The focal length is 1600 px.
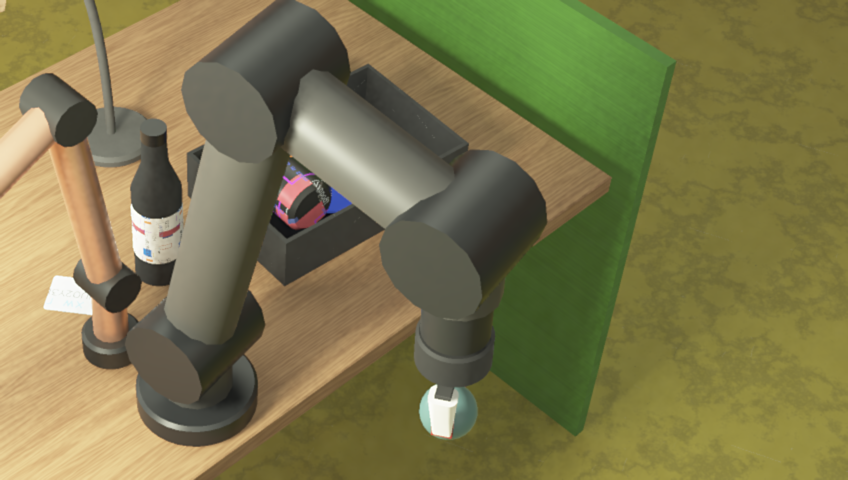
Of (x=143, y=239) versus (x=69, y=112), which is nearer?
(x=69, y=112)

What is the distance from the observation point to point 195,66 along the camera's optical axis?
138.1 cm

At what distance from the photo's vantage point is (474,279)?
1.34m

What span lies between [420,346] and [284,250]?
0.48m

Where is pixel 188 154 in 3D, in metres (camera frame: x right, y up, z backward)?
(-0.295, 0.107, -2.003)

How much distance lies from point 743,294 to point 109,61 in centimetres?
124.9

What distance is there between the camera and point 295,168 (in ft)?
6.43

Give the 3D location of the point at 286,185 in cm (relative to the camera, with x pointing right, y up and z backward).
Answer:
(-16.7, 6.6, -194.7)

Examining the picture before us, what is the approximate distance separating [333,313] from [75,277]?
0.32 metres

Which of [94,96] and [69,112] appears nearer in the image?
[69,112]

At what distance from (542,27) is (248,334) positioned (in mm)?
699

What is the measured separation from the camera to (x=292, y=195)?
76.33 inches

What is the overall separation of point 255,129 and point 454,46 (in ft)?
3.28

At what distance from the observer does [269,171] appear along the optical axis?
4.840 feet

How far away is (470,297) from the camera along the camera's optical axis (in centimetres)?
135.5

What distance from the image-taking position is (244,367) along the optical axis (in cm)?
182.1

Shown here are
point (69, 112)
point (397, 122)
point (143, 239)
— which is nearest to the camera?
point (69, 112)

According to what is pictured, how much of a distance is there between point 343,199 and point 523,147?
0.27m

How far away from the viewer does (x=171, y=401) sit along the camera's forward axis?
1.78 meters

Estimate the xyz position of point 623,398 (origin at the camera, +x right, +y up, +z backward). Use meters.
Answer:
(0.334, -0.265, -2.681)

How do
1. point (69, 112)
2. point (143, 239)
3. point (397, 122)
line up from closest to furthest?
point (69, 112), point (143, 239), point (397, 122)

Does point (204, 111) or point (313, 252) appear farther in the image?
point (313, 252)

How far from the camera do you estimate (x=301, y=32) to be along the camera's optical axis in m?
1.41
